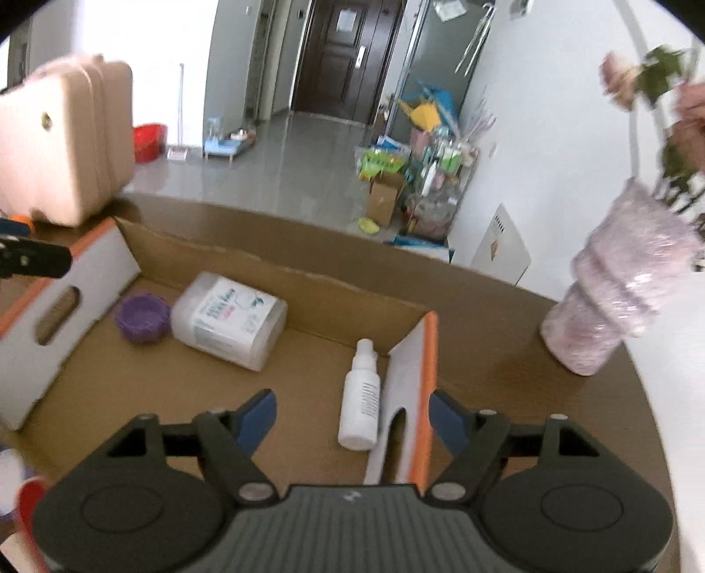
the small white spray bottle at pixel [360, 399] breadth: 0.028m.
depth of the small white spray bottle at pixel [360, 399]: 0.242m.
